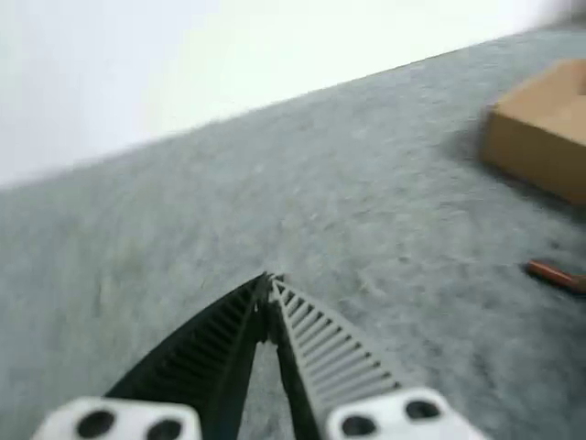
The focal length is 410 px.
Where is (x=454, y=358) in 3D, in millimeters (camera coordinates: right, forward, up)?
(89, 228, -76)

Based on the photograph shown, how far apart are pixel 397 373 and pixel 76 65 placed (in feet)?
1.411

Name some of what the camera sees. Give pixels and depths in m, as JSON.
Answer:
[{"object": "box", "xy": [540, 137], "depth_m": 0.288}, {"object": "loose bolt", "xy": [554, 273], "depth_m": 0.250}]

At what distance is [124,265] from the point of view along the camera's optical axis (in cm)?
33.2

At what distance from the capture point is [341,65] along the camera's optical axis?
18.48 inches

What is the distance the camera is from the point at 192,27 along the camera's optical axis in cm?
40.4

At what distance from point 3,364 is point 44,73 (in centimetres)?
26.7

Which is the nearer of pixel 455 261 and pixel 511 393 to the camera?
pixel 511 393

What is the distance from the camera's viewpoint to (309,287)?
28.2 centimetres

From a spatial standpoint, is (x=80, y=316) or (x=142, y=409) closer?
(x=142, y=409)

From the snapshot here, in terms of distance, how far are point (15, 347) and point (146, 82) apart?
0.894 ft

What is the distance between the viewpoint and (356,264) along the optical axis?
288 millimetres

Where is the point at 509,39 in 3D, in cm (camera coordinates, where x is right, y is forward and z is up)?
(25.3, 48.4, 21.2)

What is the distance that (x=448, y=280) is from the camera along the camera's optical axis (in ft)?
0.866

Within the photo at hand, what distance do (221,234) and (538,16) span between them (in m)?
0.467

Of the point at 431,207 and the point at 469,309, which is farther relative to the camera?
the point at 431,207

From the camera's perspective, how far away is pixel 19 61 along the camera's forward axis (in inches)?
15.15

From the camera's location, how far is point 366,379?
0.086m
